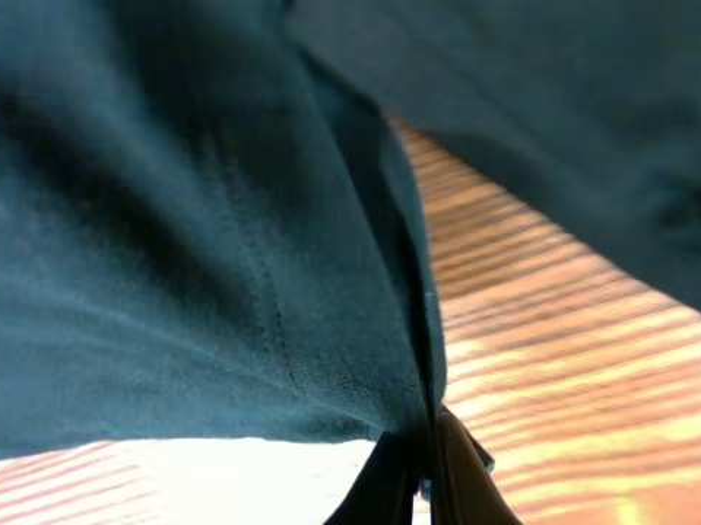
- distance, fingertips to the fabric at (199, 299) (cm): 8
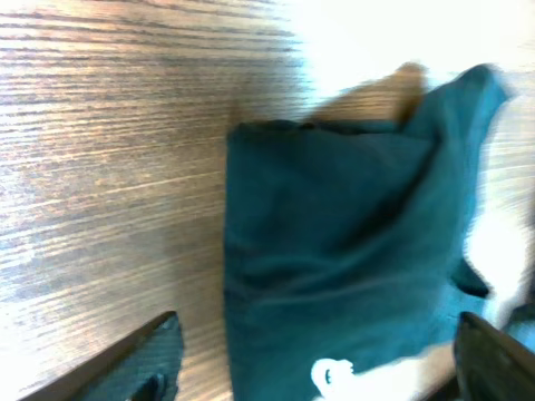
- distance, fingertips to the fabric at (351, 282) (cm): 8
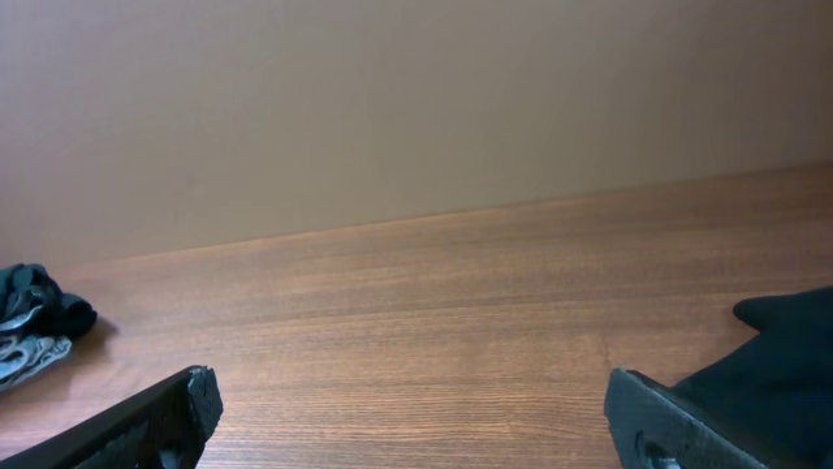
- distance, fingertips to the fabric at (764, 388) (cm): 27
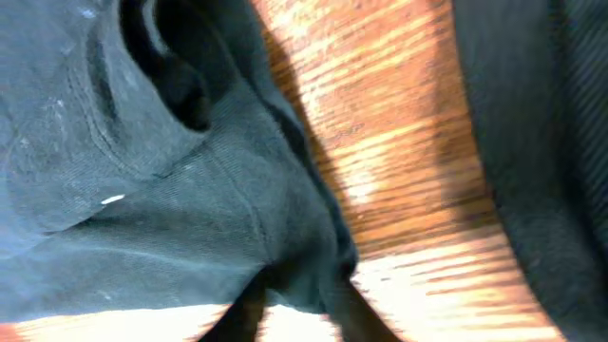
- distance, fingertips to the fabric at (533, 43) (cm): 8
